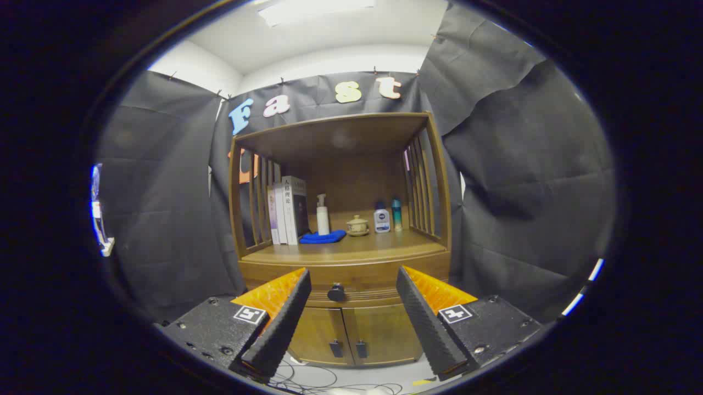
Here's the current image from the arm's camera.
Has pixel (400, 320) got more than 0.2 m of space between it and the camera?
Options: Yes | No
Yes
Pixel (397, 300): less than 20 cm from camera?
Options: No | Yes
No
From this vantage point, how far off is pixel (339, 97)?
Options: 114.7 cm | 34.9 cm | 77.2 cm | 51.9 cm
114.7 cm
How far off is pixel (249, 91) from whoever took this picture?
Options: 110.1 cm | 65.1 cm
110.1 cm
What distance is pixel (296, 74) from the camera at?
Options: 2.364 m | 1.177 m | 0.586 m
1.177 m
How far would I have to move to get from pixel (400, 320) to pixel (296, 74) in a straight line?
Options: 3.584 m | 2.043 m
2.043 m
